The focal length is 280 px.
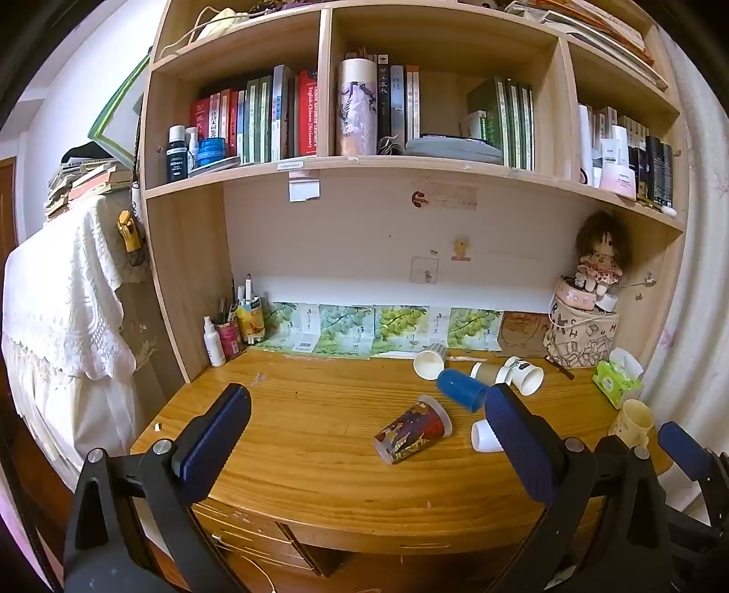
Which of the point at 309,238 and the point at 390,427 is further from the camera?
the point at 309,238

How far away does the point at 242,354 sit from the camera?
712 mm

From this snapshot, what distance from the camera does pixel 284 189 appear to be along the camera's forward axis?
66.4cm

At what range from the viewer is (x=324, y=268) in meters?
0.740

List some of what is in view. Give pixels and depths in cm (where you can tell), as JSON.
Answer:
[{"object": "wooden desk", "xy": [296, 438], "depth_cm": 46.3}, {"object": "blue cup", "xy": [462, 390], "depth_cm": 49.5}, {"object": "bookshelf", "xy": [329, 91], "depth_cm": 31.5}, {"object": "white cup", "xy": [486, 434]}, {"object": "cream mug", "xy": [633, 423]}, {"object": "red patterned cup", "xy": [412, 429], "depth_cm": 40.8}]

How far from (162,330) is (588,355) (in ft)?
3.630

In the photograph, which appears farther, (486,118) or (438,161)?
(486,118)

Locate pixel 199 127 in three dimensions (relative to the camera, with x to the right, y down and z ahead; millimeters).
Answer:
(-382, -413, 469)

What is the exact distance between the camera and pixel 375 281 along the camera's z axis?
73.6 cm

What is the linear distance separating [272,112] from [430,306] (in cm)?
61.0

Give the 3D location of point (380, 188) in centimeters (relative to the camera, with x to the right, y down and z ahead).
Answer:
(3.9, -28.3, 64.1)

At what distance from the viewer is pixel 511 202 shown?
0.609m

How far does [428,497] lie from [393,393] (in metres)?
0.259

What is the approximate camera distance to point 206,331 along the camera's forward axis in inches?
24.47

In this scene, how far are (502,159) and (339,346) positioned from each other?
596mm

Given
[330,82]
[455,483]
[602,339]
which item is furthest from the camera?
[602,339]

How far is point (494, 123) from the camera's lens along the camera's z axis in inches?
16.83

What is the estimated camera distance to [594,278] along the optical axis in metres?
0.554
